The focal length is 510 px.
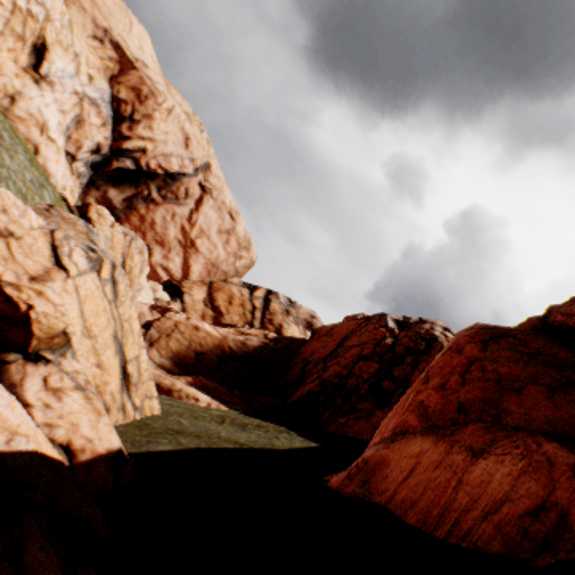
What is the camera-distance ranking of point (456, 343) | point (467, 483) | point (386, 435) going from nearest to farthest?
1. point (467, 483)
2. point (456, 343)
3. point (386, 435)

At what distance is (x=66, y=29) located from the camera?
155ft

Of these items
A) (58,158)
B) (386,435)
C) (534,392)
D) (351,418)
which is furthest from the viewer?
(58,158)

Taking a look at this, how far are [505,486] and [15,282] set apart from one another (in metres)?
13.7

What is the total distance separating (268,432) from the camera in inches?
887

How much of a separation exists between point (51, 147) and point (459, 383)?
148 feet

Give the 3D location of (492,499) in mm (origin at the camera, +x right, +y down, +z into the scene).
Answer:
(4238, 4347, 10024)

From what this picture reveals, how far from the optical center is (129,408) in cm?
2019

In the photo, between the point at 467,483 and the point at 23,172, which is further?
the point at 23,172

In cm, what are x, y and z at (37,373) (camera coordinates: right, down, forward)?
(-669, 234, 1501)

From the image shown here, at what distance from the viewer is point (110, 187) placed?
189 ft

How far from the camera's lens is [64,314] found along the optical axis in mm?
16291

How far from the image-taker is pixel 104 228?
1829 inches

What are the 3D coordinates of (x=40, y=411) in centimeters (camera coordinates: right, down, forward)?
(-624, 320, 1418)

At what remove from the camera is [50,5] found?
1685 inches

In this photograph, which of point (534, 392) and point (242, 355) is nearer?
point (534, 392)

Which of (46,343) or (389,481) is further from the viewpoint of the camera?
(46,343)

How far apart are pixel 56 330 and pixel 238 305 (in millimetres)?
48105

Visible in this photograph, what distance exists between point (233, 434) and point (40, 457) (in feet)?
34.5

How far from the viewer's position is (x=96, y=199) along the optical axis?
57380mm

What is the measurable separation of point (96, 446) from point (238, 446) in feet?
19.7

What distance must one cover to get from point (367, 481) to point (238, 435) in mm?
9309

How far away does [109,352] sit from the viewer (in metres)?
19.0
